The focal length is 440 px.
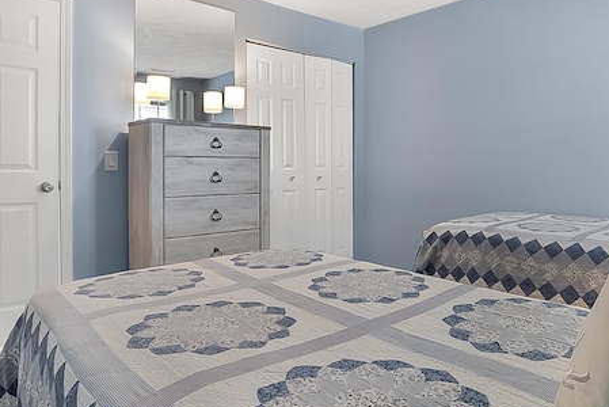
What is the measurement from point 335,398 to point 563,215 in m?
3.00

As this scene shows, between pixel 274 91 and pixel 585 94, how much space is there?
2477 mm

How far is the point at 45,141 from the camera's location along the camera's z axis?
9.57 ft

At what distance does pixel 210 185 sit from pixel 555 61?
2673 mm

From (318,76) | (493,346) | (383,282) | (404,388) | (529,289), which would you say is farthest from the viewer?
(318,76)

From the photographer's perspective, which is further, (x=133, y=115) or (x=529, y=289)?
(x=133, y=115)

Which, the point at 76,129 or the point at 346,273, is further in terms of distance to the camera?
the point at 76,129

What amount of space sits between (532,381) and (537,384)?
0.5 inches

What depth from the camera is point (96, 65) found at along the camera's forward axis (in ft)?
9.97

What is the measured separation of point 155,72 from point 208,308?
2.50 m

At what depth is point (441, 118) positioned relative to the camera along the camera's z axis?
3918 mm

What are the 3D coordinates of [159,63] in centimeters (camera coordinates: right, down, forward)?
(-104, -102, 327)

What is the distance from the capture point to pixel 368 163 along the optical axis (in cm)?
464

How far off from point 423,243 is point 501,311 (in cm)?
157

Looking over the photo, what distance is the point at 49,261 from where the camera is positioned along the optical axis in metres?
2.97

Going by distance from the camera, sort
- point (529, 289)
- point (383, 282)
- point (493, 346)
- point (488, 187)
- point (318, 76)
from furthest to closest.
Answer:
1. point (318, 76)
2. point (488, 187)
3. point (529, 289)
4. point (383, 282)
5. point (493, 346)

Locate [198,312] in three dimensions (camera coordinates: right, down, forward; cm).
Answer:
(-27, 28, 121)

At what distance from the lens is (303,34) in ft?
13.4

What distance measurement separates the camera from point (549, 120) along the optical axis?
3.19 m

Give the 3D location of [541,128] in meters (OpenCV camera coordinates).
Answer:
(1.83, -0.58, 3.24)

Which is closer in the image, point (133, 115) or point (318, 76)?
point (133, 115)

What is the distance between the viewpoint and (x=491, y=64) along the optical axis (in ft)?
11.5

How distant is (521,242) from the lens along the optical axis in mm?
2302
